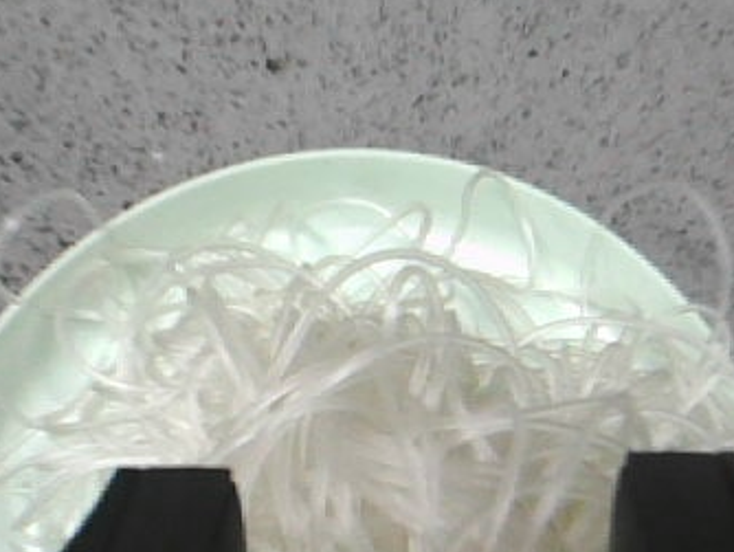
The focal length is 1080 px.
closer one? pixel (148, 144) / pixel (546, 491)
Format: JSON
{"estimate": "pixel (546, 491)"}
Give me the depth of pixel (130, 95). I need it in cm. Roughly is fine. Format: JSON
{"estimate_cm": 29}
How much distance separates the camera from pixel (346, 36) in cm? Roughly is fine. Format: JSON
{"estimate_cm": 29}
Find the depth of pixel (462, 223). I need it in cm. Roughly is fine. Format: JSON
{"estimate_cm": 26}
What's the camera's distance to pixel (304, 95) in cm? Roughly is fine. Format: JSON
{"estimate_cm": 29}
